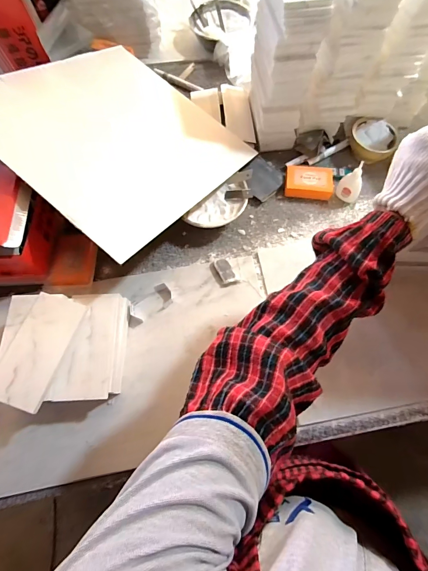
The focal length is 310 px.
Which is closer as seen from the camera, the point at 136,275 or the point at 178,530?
the point at 178,530

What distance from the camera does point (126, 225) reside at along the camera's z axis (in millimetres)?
477

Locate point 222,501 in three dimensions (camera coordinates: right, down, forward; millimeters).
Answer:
(5, 128, 194)

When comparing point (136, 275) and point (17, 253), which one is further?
point (136, 275)

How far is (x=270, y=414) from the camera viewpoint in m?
0.24

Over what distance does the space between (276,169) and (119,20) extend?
0.49 m

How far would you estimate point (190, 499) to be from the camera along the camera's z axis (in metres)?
0.19

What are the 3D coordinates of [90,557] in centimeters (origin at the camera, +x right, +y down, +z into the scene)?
(-6.3, 13.9, 17.1)

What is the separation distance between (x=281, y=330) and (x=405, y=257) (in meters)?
0.34

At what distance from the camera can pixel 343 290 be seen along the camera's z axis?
0.29 meters

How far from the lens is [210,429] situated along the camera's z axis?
0.747ft

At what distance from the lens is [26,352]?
44.4 centimetres

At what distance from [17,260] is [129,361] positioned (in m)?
0.23

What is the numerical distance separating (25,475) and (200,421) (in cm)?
40.3

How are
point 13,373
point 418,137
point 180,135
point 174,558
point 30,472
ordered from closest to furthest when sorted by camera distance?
1. point 174,558
2. point 418,137
3. point 13,373
4. point 30,472
5. point 180,135

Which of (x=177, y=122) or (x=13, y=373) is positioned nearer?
(x=13, y=373)

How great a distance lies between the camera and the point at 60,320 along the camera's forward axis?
0.47m

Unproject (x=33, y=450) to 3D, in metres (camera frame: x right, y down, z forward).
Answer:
(-0.269, 0.244, 0.492)

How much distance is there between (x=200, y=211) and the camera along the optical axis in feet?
1.93

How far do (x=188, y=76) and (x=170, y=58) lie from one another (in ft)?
0.24

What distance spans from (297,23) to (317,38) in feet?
0.13

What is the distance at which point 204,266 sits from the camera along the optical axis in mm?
577

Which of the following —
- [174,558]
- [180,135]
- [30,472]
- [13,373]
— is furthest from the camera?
[180,135]
